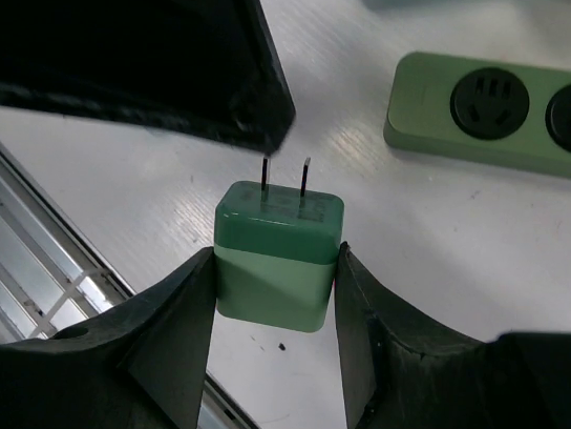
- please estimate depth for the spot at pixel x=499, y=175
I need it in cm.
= 22.4
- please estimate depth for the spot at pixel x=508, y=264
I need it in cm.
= 22.0
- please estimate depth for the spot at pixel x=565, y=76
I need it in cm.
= 19.6
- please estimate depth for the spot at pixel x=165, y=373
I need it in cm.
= 8.8
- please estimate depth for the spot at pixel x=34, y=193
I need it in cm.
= 28.1
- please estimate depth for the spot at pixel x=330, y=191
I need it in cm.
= 24.2
